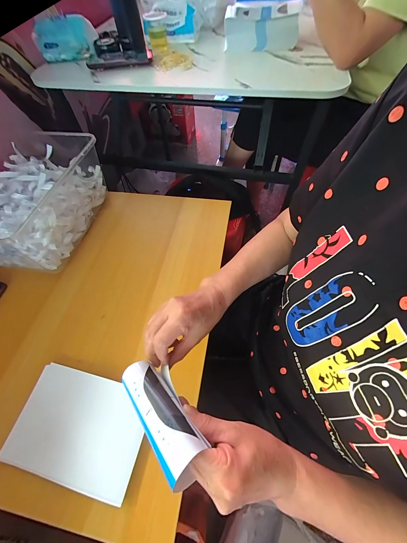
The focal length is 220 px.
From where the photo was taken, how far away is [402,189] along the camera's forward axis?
0.551 feet

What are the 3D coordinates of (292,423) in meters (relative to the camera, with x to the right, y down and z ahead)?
(0.130, 0.221, 0.322)

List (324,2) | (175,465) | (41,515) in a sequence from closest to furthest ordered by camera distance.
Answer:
1. (175,465)
2. (41,515)
3. (324,2)

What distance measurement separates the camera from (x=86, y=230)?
507 mm

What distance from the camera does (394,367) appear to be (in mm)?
168

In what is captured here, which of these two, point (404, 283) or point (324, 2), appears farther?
point (324, 2)

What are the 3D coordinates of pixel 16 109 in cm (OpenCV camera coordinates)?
(-47.6, -41.2, 56.5)

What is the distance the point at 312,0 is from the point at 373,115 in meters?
0.545

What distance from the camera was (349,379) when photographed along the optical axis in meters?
0.196

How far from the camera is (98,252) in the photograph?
49.3 centimetres

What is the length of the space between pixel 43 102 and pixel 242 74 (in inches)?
22.69

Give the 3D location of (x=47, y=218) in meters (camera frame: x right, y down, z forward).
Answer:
(-0.288, -0.098, 0.411)

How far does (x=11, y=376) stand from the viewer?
1.182ft

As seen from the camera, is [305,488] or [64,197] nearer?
[305,488]

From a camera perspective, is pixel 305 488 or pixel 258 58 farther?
pixel 258 58

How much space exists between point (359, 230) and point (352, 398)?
0.148 metres

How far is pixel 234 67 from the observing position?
2.032ft

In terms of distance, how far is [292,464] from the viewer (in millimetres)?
221

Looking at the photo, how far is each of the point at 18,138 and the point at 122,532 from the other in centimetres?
77.3

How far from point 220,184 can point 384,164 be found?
23.20 inches

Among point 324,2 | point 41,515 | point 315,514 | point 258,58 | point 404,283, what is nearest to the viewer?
point 404,283

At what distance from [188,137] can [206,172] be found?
4.006ft

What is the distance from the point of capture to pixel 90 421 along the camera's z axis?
0.312 m
